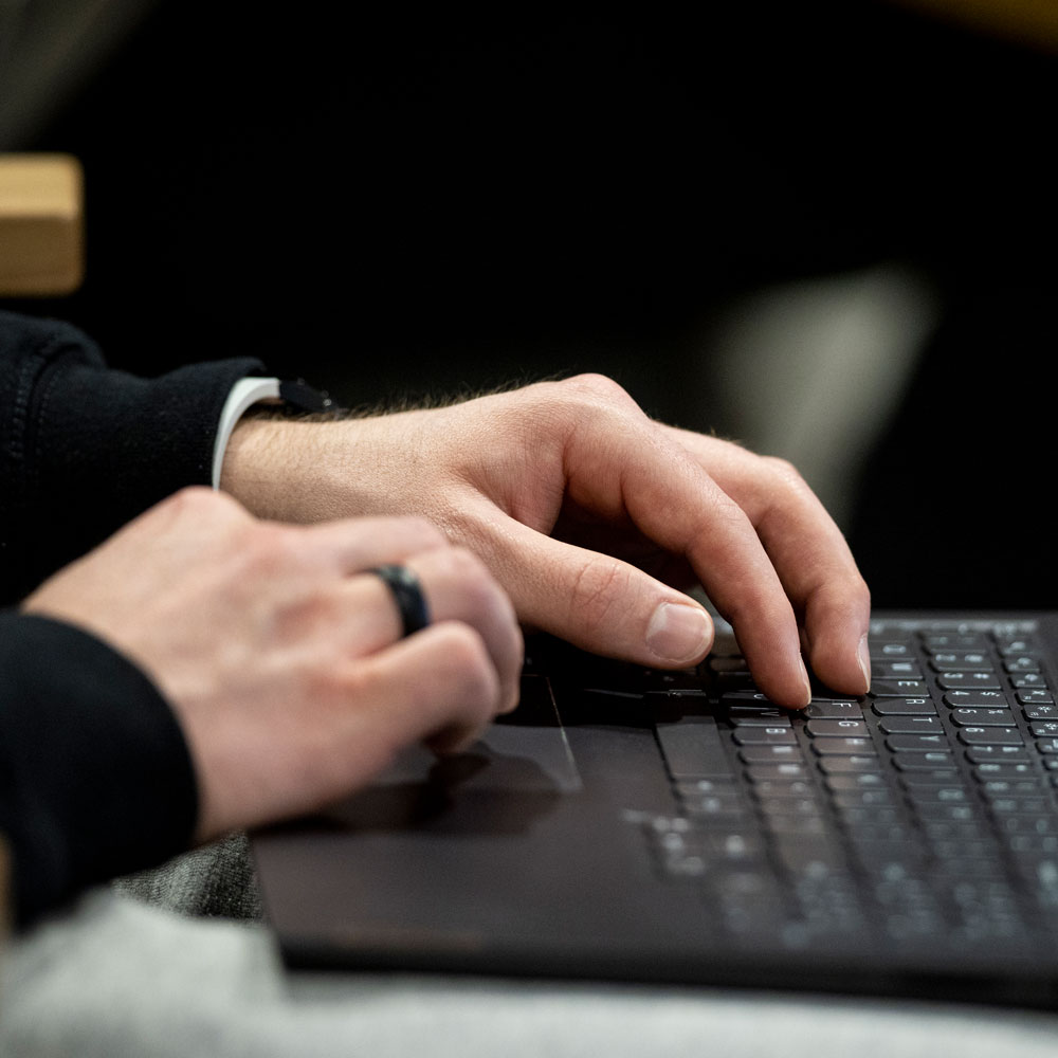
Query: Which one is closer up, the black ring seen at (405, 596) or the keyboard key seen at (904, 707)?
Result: Between the keyboard key seen at (904, 707) and the black ring seen at (405, 596), the nearer to the camera turns out to be the black ring.
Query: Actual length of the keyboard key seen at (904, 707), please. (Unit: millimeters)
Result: The longest side of the keyboard key seen at (904, 707) is approximately 17 mm.
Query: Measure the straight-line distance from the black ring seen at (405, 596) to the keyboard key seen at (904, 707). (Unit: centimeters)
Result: The real-world distance between the black ring seen at (405, 596) and the keyboard key seen at (904, 707) is approximately 14.9 cm.
